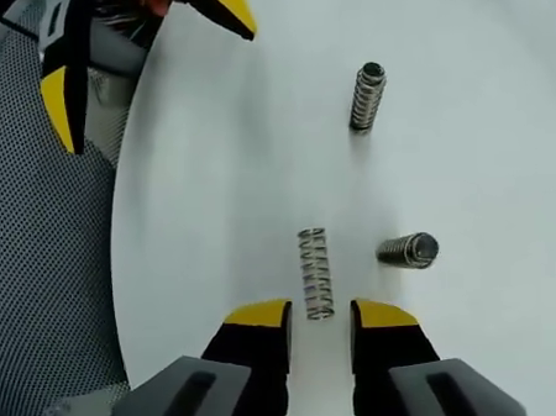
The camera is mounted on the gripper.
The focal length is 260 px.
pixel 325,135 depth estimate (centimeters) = 16.8
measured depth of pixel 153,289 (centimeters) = 16.4
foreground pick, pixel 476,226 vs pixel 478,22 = pixel 476,226
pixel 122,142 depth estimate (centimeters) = 19.9
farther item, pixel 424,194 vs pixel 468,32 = pixel 468,32
